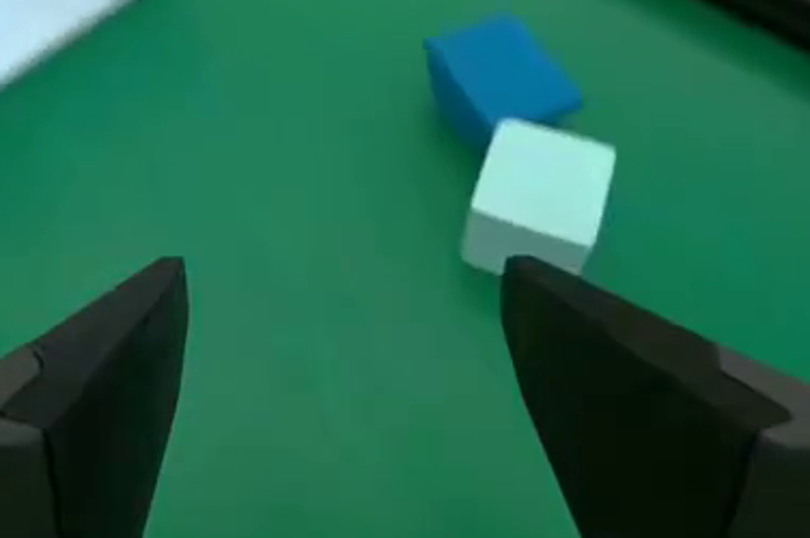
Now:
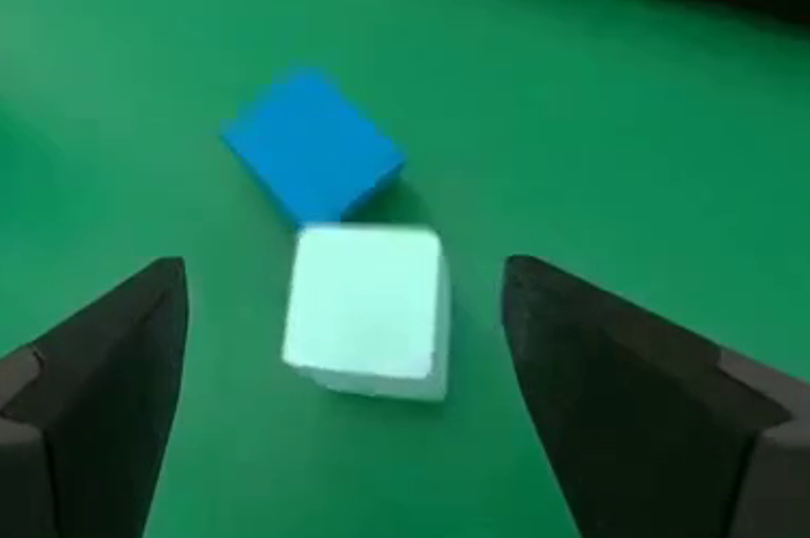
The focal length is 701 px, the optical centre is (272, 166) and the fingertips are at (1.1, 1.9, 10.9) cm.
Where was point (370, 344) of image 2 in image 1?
[547, 211]
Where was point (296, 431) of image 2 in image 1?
[432, 289]
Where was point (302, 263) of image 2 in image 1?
[497, 143]
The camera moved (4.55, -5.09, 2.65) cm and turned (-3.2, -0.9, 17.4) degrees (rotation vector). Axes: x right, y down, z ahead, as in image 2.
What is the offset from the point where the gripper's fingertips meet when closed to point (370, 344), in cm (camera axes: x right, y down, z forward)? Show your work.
In image 1: (547, 211)
Lens distortion: small
With the camera's turn undone = (547, 211) rotated by (3.2, 0.9, -17.4) degrees = (555, 86)
Parallax in y = 86 − 344 = -258 px
Pixels from centre = 86 − 166 = -80 px
Depth = (focal length × move down − pixels from centre × move ahead) ÷ parallax = (701 × (-5.09) − (-80) × 2.65) ÷ (-258) = (-3568.09 − (-212)) ÷ (-258) = -3356.09 ÷ (-258) = 13.0 cm
Right of the camera = (x − centre x) × depth ÷ focal length = (370 − 272) × 13.0 ÷ 701 = 1.8 cm
Down from the camera = (y − centre y) × depth ÷ focal length = (344 − 166) × 13.0 ÷ 701 = 3.3 cm
Offset = (right, down, depth) − fingertips = (1.8, 3.3, 13.0) − (1.1, 1.9, 10.9) = (0.7, 1.4, 2.1) cm
Would closing now pinch that exact spot? no
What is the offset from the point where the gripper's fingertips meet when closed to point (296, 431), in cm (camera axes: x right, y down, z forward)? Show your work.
In image 1: (432, 289)
Lens distortion: small
With the camera's turn undone = (432, 289) rotated by (3.2, 0.9, -17.4) degrees = (466, 195)
Parallax in y = 195 − 431 = -236 px
Pixels from centre = 195 − 166 = 29 px
Depth = (focal length × move down − pixels from centre × move ahead) ÷ parallax = (701 × (-5.09) − 29 × 2.65) ÷ (-236) = (-3568.09 − 76.85) ÷ (-236) = -3644.94 ÷ (-236) = 15.4 cm
Right of the camera = (x − centre x) × depth ÷ focal length = (296 − 272) × 15.4 ÷ 701 = 0.5 cm
Down from the camera = (y − centre y) × depth ÷ focal length = (431 − 166) × 15.4 ÷ 701 = 5.8 cm
Offset = (right, down, depth) − fingertips = (0.5, 5.8, 15.4) − (1.1, 1.9, 10.9) = (-0.6, 3.9, 4.5) cm
Would closing now pinch that exact spot? no
